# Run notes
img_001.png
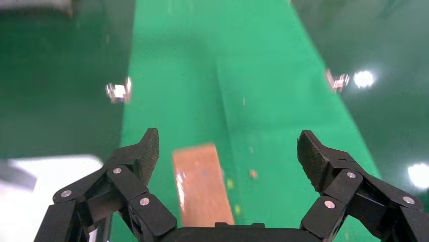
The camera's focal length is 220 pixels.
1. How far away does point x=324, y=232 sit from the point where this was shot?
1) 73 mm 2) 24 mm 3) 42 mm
1)
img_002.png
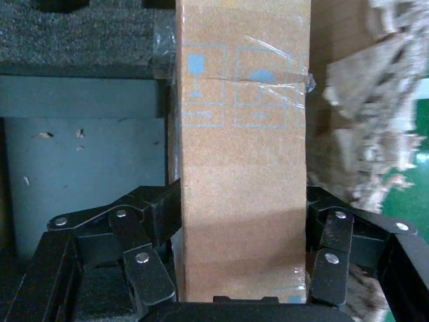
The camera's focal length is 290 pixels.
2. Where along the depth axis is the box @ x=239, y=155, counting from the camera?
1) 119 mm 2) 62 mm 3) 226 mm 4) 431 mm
1)
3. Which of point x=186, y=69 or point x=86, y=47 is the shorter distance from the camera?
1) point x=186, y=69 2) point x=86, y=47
1)
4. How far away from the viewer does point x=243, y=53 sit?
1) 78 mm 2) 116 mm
2)
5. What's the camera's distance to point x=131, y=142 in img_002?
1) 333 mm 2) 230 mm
1)
